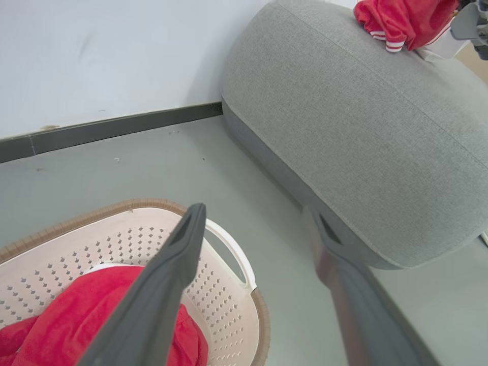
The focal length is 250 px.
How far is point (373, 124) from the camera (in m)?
0.38
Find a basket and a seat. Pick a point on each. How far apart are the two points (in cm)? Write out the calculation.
Basket: pixel (36, 237), depth ≈ 21.9 cm
Seat: pixel (367, 126), depth ≈ 38.7 cm
Offset in the image plane ≈ 39.3 cm
Depth offset = 38.7 - 21.9 = 16.8 cm
Straight-line distance = √(offset in the image plane² + depth offset²) = √(39.3² + 16.8²) = 42.7 cm
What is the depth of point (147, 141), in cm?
55.9
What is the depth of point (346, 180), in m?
0.44
